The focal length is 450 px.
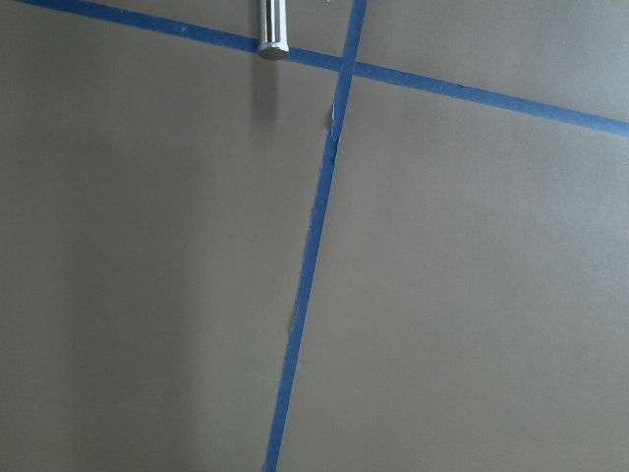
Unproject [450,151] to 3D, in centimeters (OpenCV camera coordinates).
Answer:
(10.4, -6.4, 35.2)

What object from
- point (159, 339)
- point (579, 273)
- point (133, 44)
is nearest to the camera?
point (133, 44)

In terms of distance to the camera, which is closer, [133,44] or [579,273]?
[133,44]

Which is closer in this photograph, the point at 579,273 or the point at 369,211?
the point at 369,211

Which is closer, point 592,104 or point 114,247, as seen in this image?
point 114,247

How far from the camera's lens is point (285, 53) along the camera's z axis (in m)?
0.278

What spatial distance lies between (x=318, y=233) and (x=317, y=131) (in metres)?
0.077

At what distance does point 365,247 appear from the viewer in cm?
35.3

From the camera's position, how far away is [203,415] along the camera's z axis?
353mm

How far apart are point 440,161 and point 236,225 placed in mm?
164

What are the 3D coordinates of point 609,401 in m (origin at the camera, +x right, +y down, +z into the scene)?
(0.255, 0.145, 0.393)

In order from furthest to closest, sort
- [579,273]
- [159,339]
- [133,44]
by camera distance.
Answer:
[579,273] → [159,339] → [133,44]

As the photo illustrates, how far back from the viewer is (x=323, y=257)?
0.350 metres

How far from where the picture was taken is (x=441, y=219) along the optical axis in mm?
357

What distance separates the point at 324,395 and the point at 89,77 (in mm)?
294

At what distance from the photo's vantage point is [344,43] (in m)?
0.334

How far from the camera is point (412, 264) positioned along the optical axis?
35.9 cm

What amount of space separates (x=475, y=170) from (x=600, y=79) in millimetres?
125

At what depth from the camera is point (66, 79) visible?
31.5 cm

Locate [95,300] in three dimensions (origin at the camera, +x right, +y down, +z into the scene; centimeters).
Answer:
(-16.2, 4.8, 33.4)

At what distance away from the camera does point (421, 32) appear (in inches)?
13.35

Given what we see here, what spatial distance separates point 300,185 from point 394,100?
0.095 m

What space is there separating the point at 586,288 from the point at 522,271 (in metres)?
0.060
